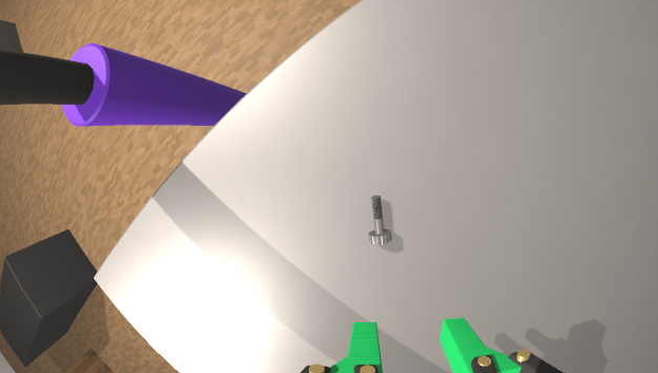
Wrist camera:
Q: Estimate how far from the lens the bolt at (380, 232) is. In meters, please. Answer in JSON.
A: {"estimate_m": 0.245}
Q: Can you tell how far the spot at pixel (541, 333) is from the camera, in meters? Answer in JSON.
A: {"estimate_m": 0.269}
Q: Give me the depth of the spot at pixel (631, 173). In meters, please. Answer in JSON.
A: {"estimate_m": 0.228}
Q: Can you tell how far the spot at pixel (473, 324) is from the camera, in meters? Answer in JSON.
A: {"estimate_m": 0.271}
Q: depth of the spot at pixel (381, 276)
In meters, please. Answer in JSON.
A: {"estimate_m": 0.266}
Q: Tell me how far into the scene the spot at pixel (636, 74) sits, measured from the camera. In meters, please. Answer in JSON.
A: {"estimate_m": 0.206}
